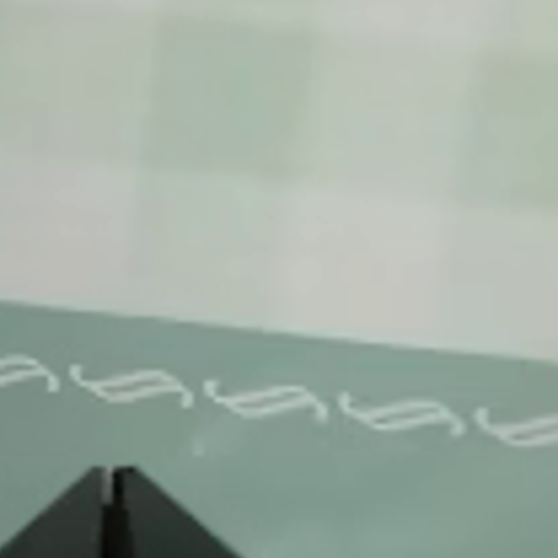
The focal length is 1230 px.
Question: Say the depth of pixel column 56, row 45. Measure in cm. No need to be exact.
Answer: Roughly 33 centimetres.

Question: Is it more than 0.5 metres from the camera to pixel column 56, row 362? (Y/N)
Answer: N.

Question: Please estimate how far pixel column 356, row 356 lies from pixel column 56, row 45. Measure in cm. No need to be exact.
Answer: Roughly 12 centimetres.

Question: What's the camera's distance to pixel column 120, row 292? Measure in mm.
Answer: Roughly 338 millimetres.

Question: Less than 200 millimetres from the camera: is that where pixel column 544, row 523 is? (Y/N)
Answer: N.

